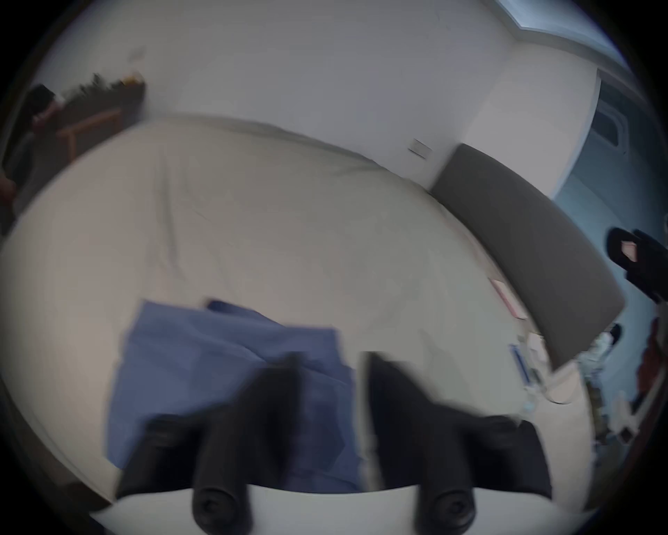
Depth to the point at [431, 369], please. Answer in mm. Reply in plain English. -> The point at [431, 369] has a depth from the camera of 272 mm.
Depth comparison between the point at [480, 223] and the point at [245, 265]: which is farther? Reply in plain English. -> Of the point at [480, 223] and the point at [245, 265], the one farther from the camera is the point at [480, 223].
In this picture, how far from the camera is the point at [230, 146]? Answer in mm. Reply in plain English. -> In this image, the depth of the point at [230, 146] is roughly 520 mm.
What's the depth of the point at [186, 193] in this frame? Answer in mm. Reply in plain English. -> The point at [186, 193] sits 305 mm from the camera.
